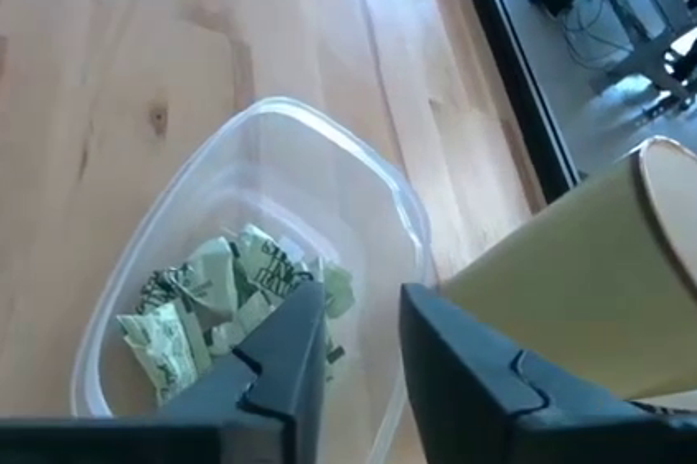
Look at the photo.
the cup left-right relation to gripper = right
TCP advance needed to reach the cup = 6.6 cm
